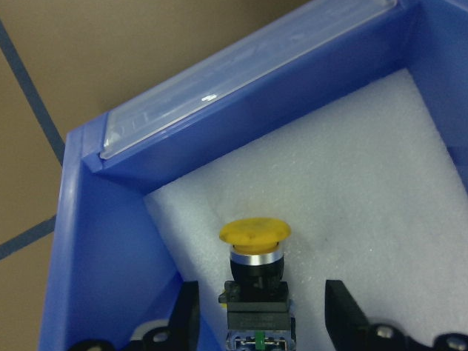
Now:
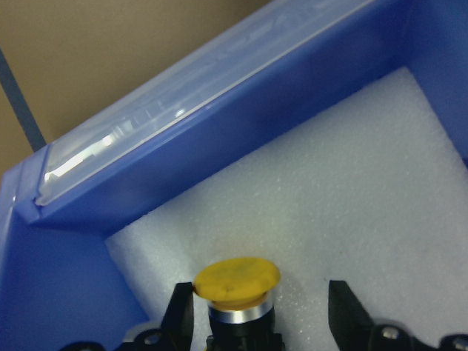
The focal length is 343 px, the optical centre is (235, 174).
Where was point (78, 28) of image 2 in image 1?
[86, 38]
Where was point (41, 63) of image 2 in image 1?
[56, 68]
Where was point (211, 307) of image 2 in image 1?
moved
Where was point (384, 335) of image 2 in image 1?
on the gripper
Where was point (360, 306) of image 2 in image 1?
on the gripper
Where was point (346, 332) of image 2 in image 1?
on the gripper
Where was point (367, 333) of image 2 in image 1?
on the gripper
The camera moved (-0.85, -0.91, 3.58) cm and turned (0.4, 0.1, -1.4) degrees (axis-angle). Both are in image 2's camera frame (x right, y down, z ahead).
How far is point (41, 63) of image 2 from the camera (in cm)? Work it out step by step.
Match in image 1: (56, 68)
Lens distortion: small
With the camera's turn undone = (56, 68) rotated by (-0.4, -0.1, 1.4) degrees = (58, 66)
Parallax in x = 58 - 41 = 17 px
Pixels from centre = 58 - 235 = -177 px
Depth = (focal length · move right - pixels from centre · move ahead) / parallax = (343 · (-0.85) - (-177) · 3.58) / 17 = (-291.55 - (-633.66)) / 17 = 342.11 / 17 = 20.1 cm
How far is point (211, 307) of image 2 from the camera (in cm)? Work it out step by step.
Match in image 1: it moved, so can't triangulate
Depth ≈ 15.7 cm
